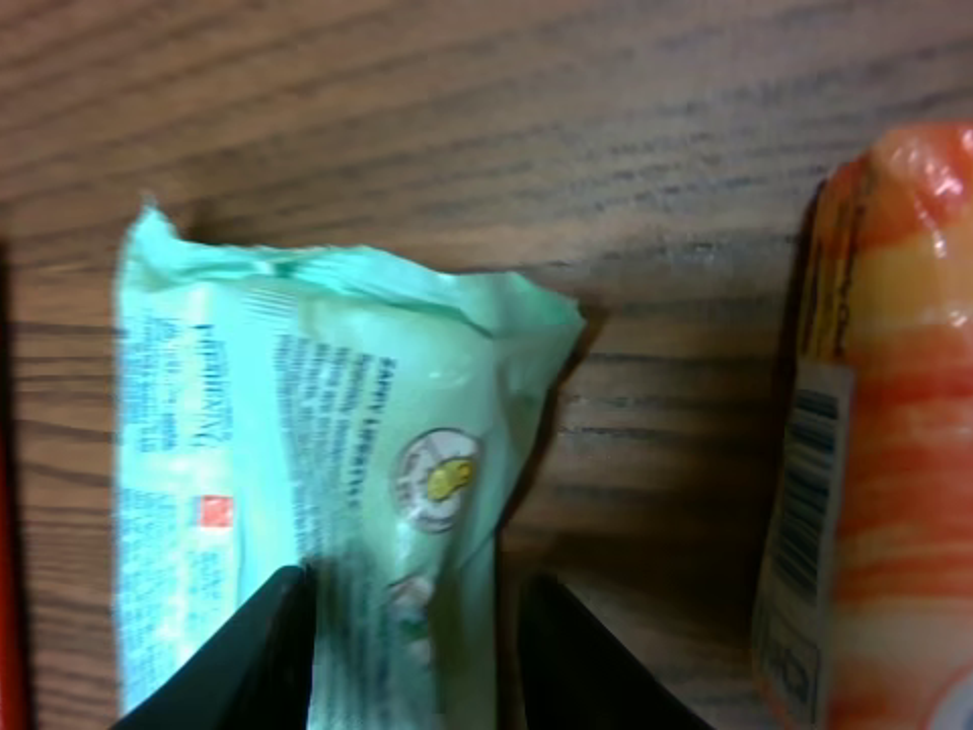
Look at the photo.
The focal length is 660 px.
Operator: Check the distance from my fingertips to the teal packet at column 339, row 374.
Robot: 3.5 centimeters
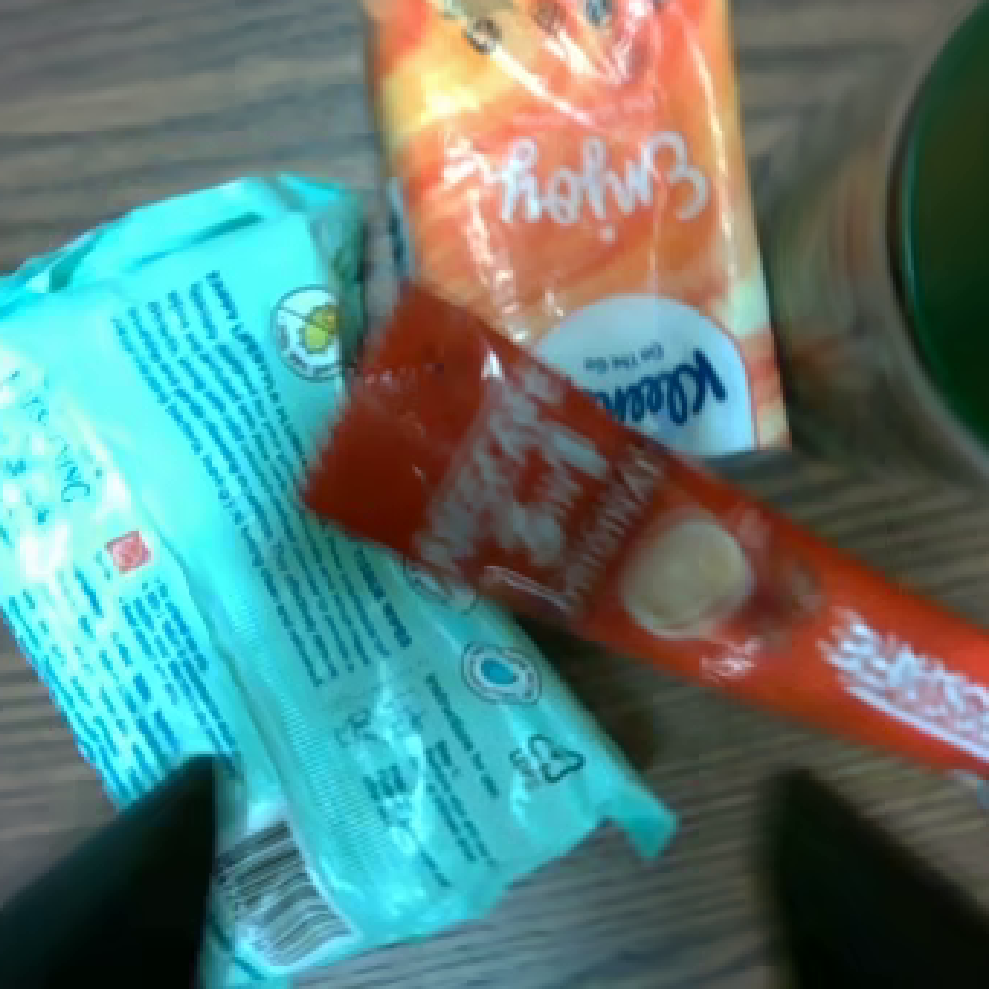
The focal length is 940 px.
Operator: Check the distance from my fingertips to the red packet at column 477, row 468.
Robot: 4.4 centimeters
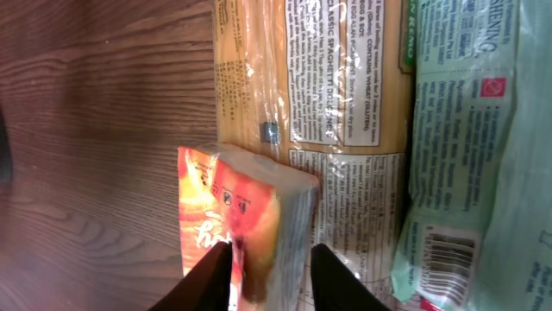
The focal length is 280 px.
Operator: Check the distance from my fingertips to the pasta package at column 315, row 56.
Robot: 6.9 centimeters
